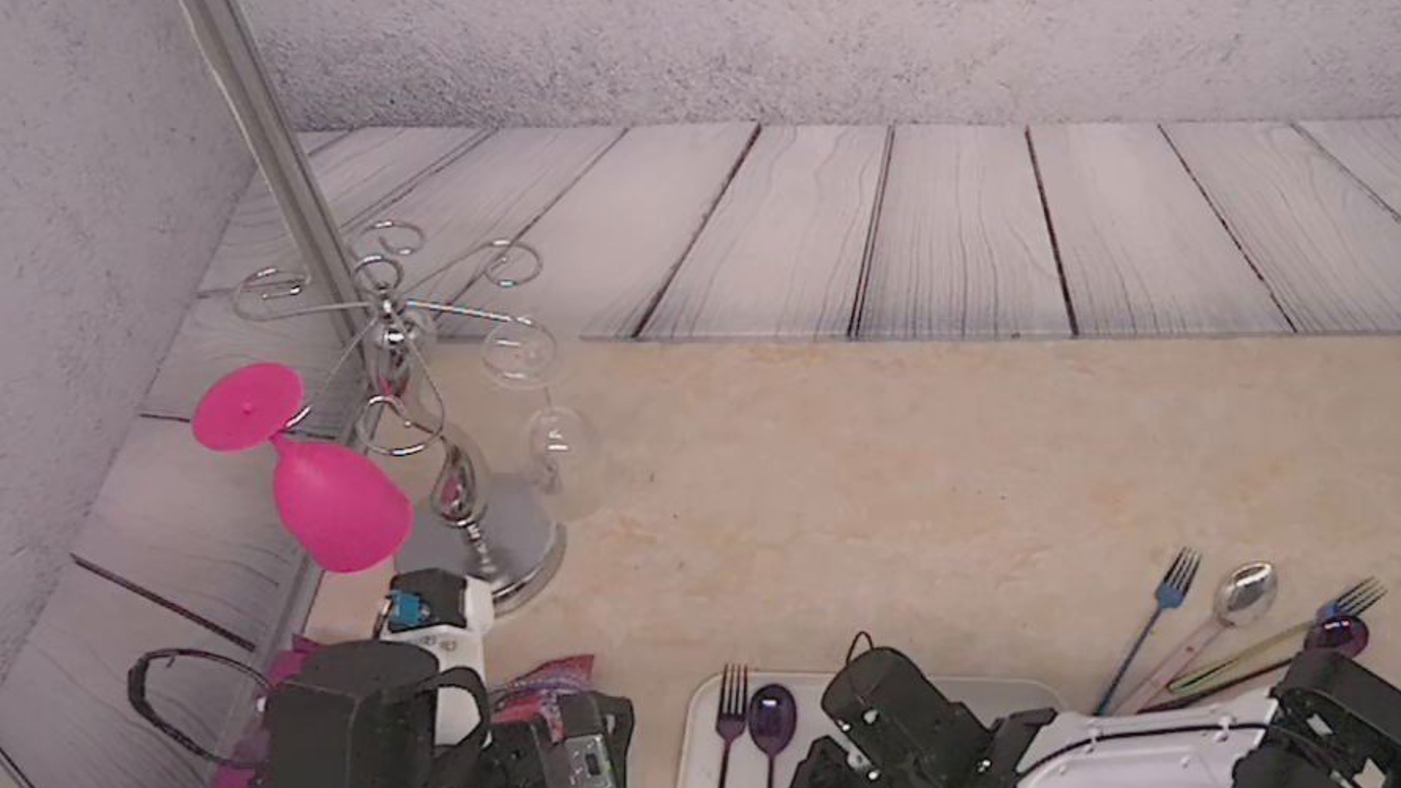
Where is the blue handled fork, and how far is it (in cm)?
(1172, 586), 104.7 cm
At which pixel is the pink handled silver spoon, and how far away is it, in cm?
(1245, 594), 101.7 cm
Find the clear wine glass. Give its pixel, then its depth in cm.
(570, 468), 95.9 cm
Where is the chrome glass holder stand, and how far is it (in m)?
(471, 438), 0.995 m
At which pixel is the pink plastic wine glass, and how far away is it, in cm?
(341, 506), 87.8 cm
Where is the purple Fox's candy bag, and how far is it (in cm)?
(528, 692), 95.5 cm
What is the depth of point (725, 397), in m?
1.197
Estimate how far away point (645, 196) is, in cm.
113.2
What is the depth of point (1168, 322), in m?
1.265
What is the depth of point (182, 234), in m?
0.954
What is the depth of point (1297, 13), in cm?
99.6
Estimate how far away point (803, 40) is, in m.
1.023
